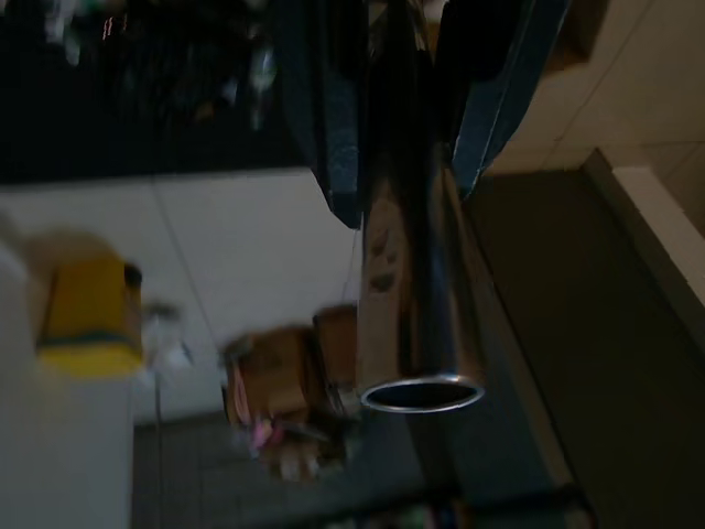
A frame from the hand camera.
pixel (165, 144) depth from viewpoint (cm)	89.8
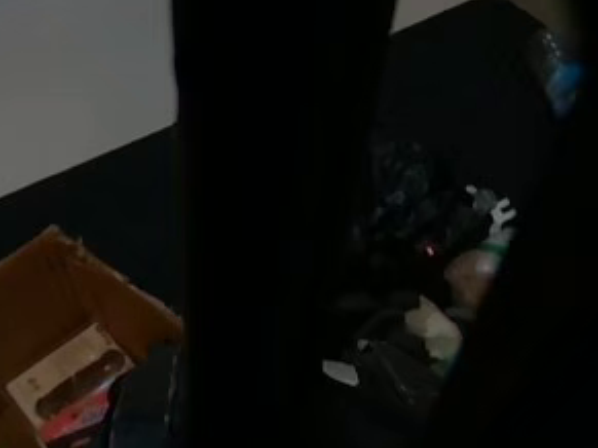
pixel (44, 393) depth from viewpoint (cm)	60.0
